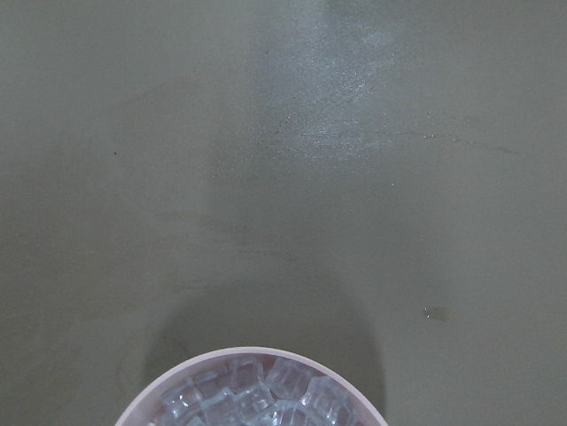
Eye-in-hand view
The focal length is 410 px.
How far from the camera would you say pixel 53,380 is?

36 centimetres.

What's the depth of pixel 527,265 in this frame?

34 centimetres.

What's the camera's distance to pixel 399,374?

34 centimetres.

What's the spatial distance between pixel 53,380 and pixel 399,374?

30 centimetres.

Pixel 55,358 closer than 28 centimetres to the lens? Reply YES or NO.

NO.

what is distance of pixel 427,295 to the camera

35 centimetres.

